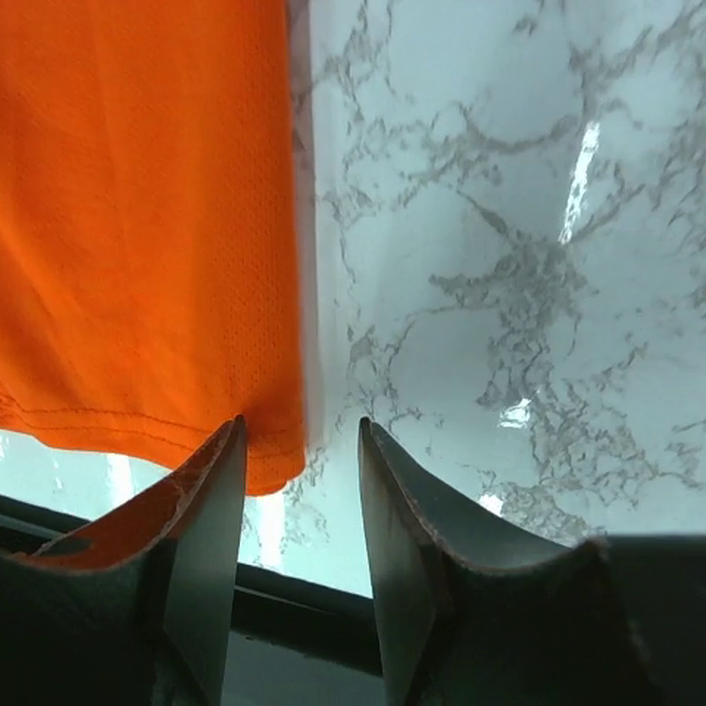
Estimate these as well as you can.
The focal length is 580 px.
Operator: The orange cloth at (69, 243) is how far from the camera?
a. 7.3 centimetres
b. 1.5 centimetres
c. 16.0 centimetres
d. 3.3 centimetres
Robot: c
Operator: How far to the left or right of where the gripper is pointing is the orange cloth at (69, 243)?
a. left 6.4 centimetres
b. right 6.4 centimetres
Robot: a
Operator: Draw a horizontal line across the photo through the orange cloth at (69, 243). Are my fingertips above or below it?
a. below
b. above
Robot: a
